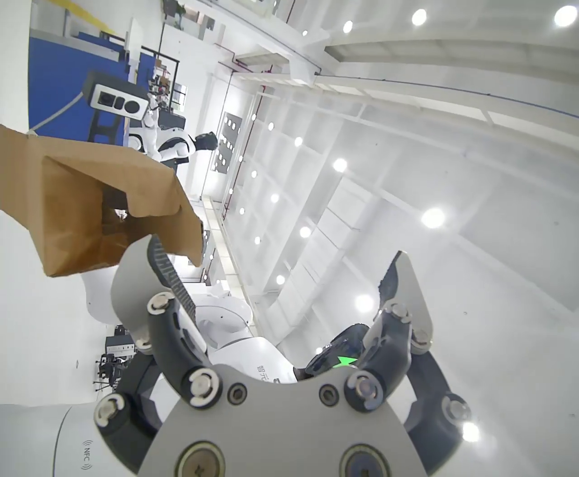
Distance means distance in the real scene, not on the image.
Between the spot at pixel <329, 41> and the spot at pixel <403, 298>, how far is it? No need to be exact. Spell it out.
six hundred sixty-four centimetres
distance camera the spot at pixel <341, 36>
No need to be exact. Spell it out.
four hundred forty-four centimetres
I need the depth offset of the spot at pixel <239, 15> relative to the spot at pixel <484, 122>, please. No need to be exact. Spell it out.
one hundred eight centimetres
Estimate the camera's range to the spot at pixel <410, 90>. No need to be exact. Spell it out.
three hundred seventy-four centimetres
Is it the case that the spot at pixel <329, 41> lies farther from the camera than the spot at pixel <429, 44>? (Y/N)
Y
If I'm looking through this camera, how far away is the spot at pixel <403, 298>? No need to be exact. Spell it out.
nine centimetres
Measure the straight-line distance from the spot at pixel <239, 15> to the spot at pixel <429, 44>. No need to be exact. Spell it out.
three hundred seventy-two centimetres
